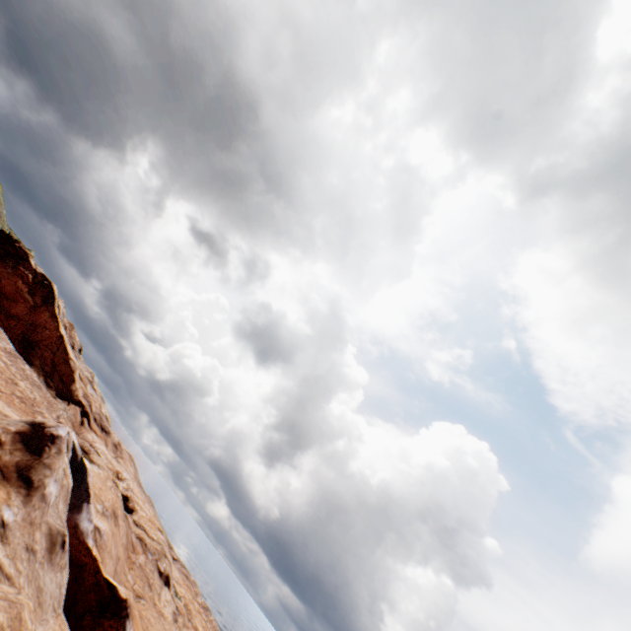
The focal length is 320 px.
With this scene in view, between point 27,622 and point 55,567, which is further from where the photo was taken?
point 55,567

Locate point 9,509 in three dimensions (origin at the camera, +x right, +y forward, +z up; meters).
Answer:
(-14.70, 15.15, -9.30)

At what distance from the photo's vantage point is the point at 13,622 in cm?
1096

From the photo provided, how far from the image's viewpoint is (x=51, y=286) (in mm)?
43938

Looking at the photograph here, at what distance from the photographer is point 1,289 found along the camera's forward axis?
131 feet

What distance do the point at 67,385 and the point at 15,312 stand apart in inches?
447

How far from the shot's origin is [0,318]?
38531 millimetres

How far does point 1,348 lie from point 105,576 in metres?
20.4

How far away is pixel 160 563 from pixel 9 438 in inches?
961

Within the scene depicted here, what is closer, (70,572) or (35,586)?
(35,586)

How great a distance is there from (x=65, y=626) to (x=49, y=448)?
29.8ft

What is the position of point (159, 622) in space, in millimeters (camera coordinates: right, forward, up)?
(-13490, 27234, -26511)

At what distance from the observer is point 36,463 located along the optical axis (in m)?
18.0

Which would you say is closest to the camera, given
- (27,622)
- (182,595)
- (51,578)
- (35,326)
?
(27,622)

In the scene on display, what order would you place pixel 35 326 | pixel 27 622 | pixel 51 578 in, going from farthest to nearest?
pixel 35 326, pixel 51 578, pixel 27 622

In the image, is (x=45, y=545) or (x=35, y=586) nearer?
(x=35, y=586)

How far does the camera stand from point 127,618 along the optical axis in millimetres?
20625

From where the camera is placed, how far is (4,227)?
44.2m

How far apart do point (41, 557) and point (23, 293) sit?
126ft

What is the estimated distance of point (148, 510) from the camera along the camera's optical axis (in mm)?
49031

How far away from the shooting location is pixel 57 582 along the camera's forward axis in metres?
17.2

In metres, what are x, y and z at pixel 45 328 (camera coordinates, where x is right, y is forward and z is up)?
(-35.50, 41.53, -1.75)

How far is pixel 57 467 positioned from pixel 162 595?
2184cm
